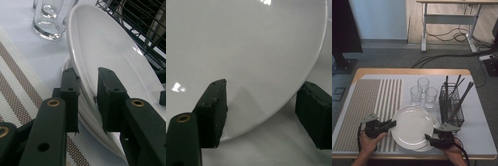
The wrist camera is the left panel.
Find out if the top plate seen at (103, 44) is farther than 0.1 m from the camera
True or false?
true
In terms of distance to the camera, which is greater: pixel (151, 66) or pixel (74, 83)? Answer in a sentence.
Comparing pixel (74, 83) and pixel (151, 66), the more distant object is pixel (151, 66).
Report the depth value at pixel (92, 122). No need to be exact. Answer in a sentence.
Seen from the camera, pixel (92, 122) lies at a depth of 0.12 m.
